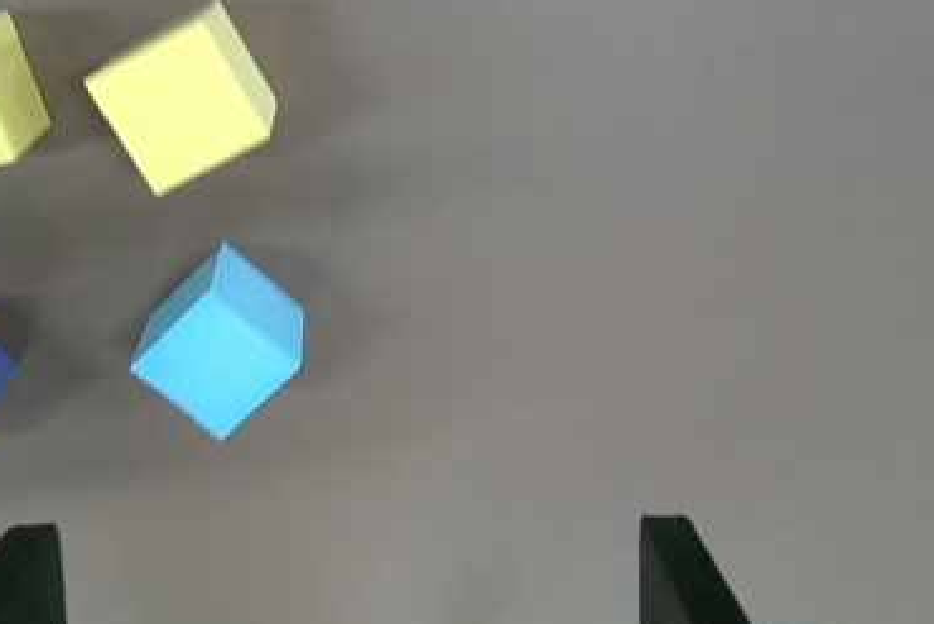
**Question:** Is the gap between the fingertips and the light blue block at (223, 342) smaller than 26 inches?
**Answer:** Yes.

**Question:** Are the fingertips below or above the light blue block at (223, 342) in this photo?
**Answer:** Below.

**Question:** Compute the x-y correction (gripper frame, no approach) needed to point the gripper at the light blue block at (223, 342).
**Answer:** 3.2 inches to the left / 2.2 inches down.

